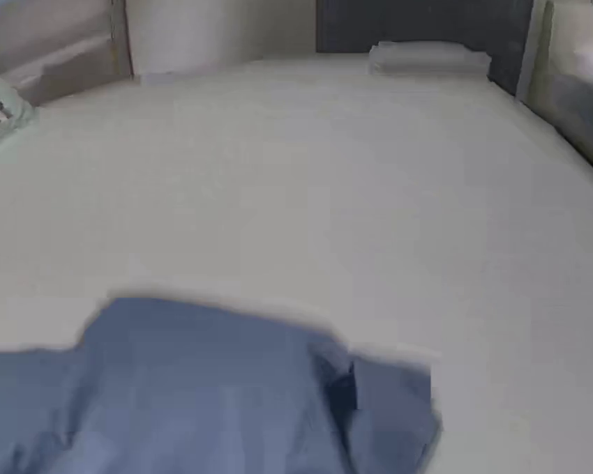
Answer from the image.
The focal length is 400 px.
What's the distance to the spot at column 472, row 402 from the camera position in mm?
193
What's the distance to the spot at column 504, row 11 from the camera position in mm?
2320
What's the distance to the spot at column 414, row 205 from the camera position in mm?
375
